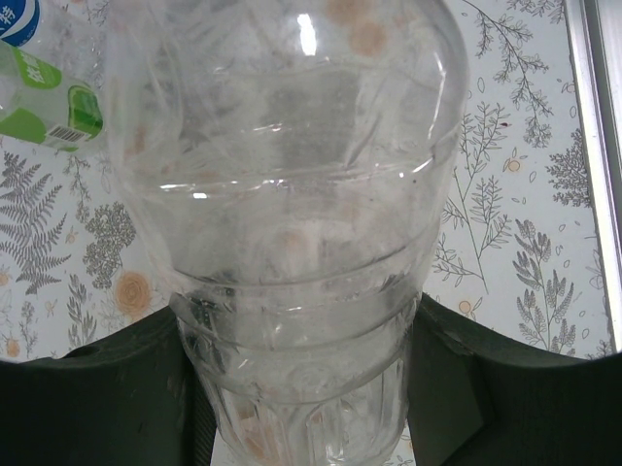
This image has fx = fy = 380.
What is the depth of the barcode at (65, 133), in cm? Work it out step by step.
Actual size ≈ 2.4 cm
Endpoints: (52, 130), (81, 138)
Size in pixels = √((81 − 52)² + (138 − 130)²) = 30 px
Depth = focal length × actual size ÷ size in pixels = 380 × 2.4 ÷ 30 = 30.4 cm
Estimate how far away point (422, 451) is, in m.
0.101
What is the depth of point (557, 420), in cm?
4.9
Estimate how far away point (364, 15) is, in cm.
28.3
